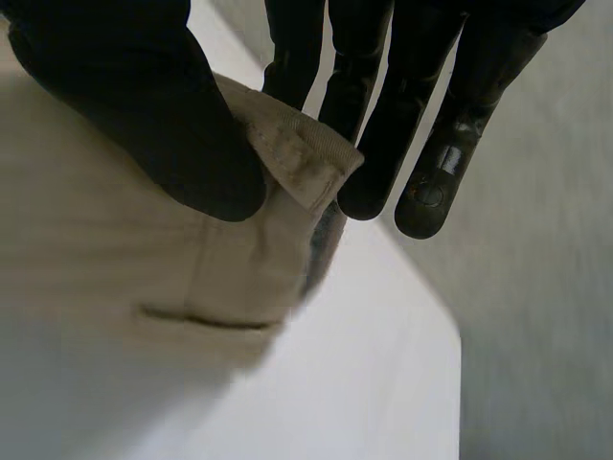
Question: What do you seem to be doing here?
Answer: I seem to be gripping the edge of a beige piece of fabric, perhaps to fold or move it.

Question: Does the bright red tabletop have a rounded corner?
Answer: The tabletop does have a rounded corner, but it is white, not red.

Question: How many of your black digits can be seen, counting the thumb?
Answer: Five black digits can be seen, counting the thumb.

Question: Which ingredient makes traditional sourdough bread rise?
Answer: A fermented starter with wild yeast

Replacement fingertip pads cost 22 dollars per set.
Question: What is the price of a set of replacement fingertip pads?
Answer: 22 dollars

Question: Of the two, the table seen at [383, 384] and pixel [418, 329], which one is farther back?
Answer: Pixel [418, 329].

